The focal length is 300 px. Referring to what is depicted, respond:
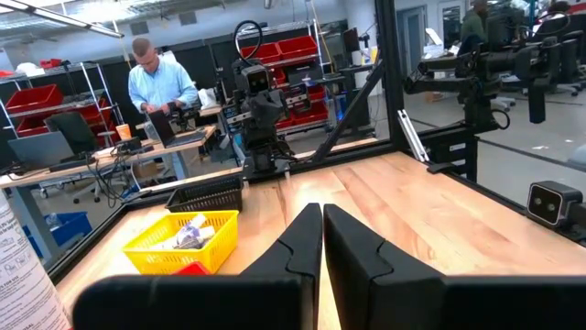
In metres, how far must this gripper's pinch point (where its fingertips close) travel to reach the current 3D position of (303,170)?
0.661

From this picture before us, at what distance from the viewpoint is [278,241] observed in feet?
0.250

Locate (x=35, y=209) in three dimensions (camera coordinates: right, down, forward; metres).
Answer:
(-2.118, 0.337, 2.386)

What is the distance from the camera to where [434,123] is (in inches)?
149.40

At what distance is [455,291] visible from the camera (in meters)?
0.035

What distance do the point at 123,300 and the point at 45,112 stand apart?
203.24 inches

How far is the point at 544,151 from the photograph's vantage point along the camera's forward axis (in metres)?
2.561

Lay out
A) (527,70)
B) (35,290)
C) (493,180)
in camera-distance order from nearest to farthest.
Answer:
(35,290), (527,70), (493,180)

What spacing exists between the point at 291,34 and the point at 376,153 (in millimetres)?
3800

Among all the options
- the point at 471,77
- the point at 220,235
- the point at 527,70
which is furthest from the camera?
the point at 471,77

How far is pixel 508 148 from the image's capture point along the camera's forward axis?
2779 millimetres

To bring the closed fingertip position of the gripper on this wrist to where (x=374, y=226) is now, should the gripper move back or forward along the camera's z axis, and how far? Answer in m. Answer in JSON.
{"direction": "forward", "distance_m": 0.354}

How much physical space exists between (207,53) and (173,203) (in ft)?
12.847

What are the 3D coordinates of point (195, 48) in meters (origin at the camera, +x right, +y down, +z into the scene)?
(-1.360, -1.625, 4.007)

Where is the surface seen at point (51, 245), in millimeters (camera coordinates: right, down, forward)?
(-2040, 645, 2453)

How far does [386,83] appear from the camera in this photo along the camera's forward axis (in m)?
0.736

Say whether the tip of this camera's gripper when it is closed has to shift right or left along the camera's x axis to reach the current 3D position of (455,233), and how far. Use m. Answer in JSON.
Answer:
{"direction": "right", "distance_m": 0.212}

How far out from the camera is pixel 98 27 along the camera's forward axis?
3901 mm

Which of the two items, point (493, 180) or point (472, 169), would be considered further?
point (493, 180)

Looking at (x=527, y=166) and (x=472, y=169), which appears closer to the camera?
(x=472, y=169)

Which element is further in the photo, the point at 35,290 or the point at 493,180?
the point at 493,180

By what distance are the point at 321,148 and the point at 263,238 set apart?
0.350 meters

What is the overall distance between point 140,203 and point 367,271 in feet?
2.629

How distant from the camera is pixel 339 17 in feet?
13.591

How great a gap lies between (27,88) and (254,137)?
4.903m

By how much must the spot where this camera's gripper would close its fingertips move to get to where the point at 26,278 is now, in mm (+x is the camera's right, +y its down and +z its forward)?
(-275, 89, 180)

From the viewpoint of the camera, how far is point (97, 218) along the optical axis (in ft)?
9.848
